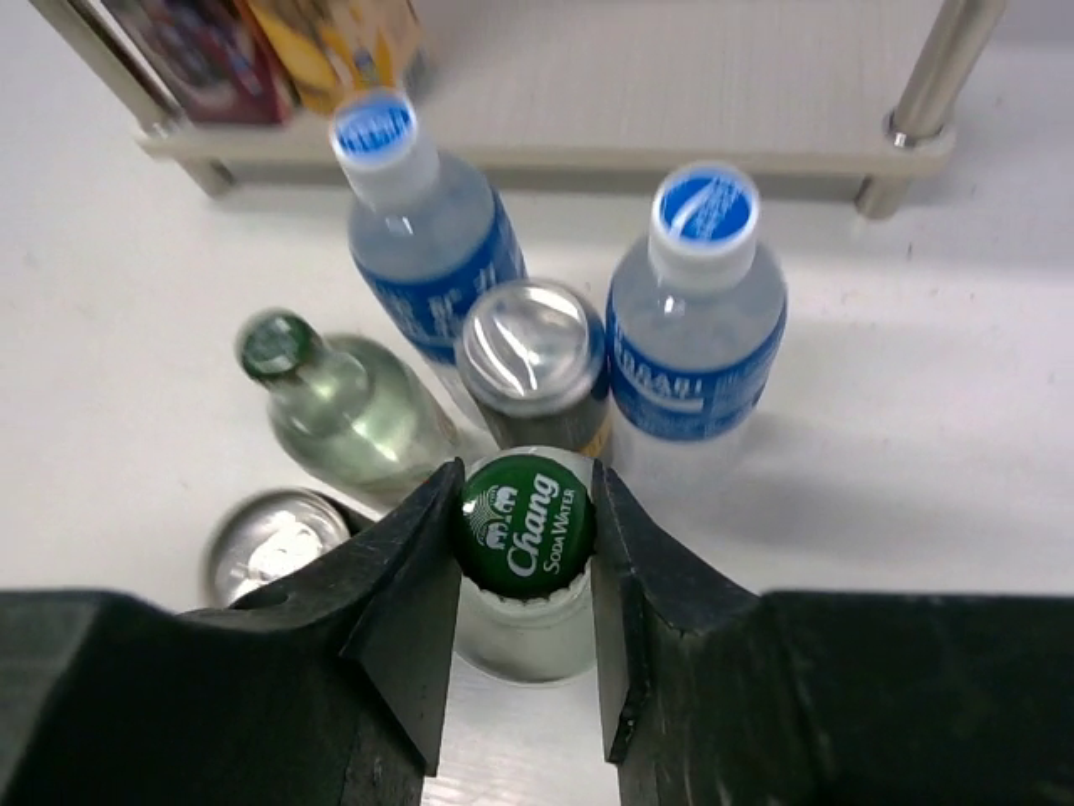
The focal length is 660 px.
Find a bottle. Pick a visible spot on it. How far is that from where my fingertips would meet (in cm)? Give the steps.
Where the fingertips would meet: at (527, 482), depth: about 14.9 cm
Bottle: at (433, 244), depth: about 23.3 cm
Ahead = object depth - fingertip depth = 23.3 - 14.9 = 8.4 cm
Right of the fingertips: about -3.6 cm
Down from the fingertips: about -7.4 cm
Distance = sqrt(ahead^2 + right^2 + down^2) = sqrt(8.4^2 + (-3.6)^2 + (-7.4)^2) = 11.8 cm
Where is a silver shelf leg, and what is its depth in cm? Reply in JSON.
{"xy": [964, 26], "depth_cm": 28.4}
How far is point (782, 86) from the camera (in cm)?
37.0
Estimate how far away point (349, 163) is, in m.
0.206
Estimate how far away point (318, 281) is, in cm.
44.5
